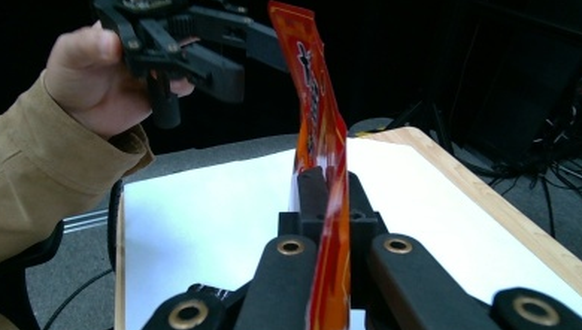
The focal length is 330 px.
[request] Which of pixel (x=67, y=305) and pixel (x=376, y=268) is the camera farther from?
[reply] Pixel (x=67, y=305)
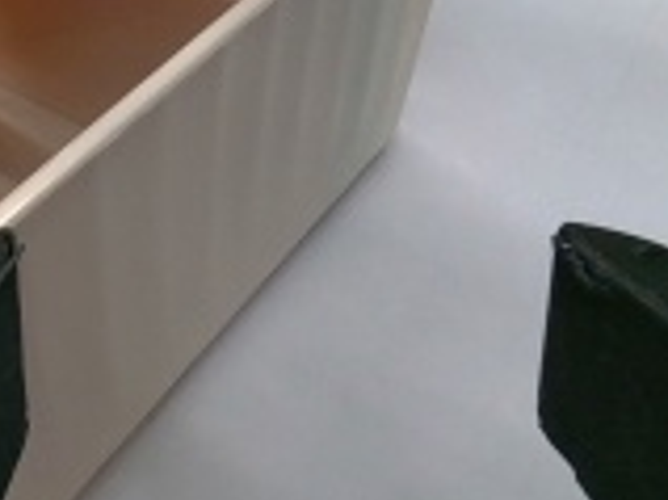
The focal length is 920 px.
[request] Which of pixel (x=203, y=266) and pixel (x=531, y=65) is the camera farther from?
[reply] Pixel (x=531, y=65)
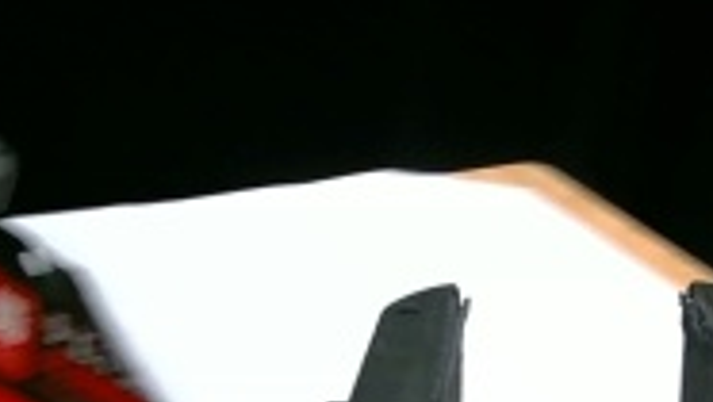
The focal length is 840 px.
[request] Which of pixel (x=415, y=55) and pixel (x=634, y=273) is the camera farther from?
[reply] Pixel (x=415, y=55)
